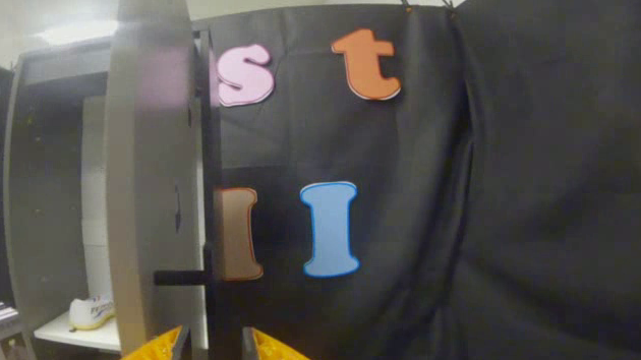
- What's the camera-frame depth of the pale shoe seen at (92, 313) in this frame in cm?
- That's 45.2 cm.
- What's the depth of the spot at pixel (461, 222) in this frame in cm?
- That's 75.5 cm.
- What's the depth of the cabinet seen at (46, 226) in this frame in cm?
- That's 48.5 cm.
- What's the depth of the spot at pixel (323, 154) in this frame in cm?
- That's 83.8 cm.
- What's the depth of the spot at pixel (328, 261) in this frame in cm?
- That's 83.9 cm.
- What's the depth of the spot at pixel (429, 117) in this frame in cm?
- That's 75.9 cm.
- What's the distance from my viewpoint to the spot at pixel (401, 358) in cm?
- Depth: 81.0 cm.
